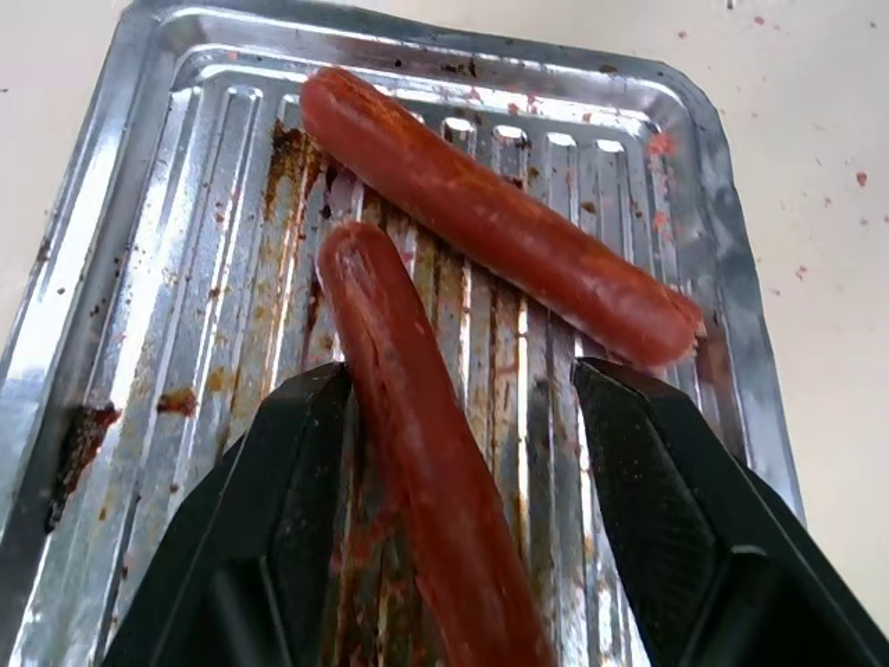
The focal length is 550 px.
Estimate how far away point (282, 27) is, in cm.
12.6
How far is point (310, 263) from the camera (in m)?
0.112
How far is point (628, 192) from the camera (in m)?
0.132
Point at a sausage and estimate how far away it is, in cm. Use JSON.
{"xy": [474, 584], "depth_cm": 8.1}
